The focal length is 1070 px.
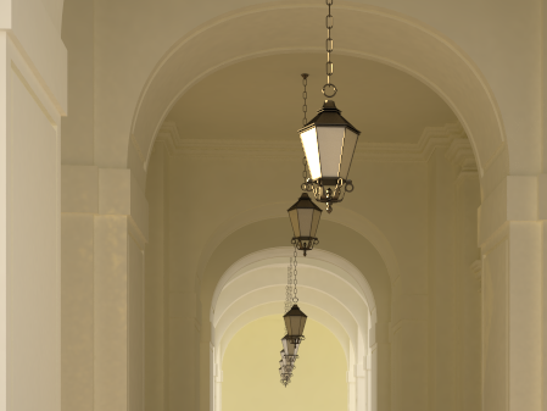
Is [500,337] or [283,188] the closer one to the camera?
[500,337]

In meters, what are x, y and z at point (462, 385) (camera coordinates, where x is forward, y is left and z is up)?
(16.77, -3.01, -2.82)

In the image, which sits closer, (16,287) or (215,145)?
(16,287)

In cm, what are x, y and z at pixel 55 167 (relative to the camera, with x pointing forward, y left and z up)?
(696, 135, 21)

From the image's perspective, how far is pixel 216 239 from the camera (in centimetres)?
1962

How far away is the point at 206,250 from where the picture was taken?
1932 cm

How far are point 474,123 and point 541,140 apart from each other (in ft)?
3.88

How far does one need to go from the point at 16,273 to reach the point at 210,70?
20.9ft

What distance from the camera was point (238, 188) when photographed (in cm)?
1900

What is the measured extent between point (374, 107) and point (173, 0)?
272 inches

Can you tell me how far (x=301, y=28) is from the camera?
11365 millimetres

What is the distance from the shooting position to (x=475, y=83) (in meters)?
10.8

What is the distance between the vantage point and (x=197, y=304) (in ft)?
62.3

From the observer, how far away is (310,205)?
15124 mm

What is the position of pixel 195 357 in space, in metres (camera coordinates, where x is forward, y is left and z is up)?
(18.69, 1.38, -2.63)

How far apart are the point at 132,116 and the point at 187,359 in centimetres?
866

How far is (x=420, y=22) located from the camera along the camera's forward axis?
10.7 meters

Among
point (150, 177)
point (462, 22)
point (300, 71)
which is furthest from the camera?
point (150, 177)

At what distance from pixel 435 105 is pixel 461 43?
636 cm

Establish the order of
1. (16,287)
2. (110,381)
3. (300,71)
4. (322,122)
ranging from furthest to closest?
(300,71) > (110,381) > (322,122) > (16,287)

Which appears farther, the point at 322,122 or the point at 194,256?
the point at 194,256

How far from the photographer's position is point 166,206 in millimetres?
18383

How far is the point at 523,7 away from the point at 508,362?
3.38 metres
